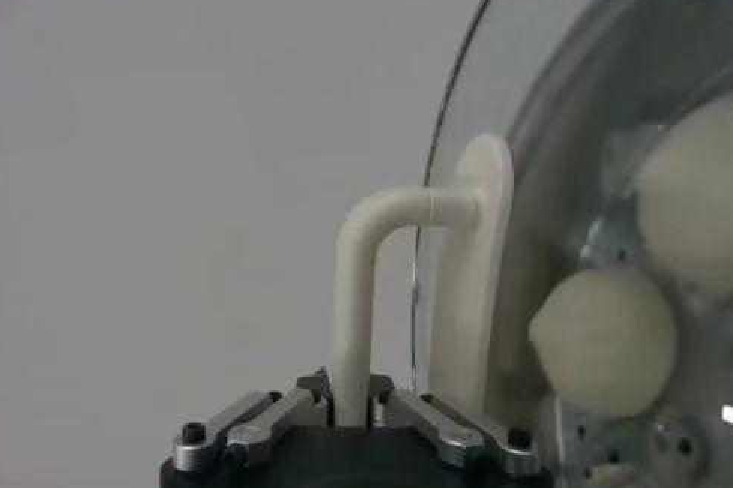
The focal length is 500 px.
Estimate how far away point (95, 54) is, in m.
0.47
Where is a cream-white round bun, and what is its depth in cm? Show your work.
Pixel: (603, 337)
Edge pixels: (575, 275), (642, 410)
Size in pixels = √((642 − 575)² + (410 − 275)²) = 151 px
Physical size ≈ 7.5 cm
Distance from the camera = focal length × physical size ÷ size in pixels = 500 × 7.5 ÷ 151 = 24.8 cm
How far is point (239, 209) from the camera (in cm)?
48.9
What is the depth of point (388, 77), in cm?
47.4
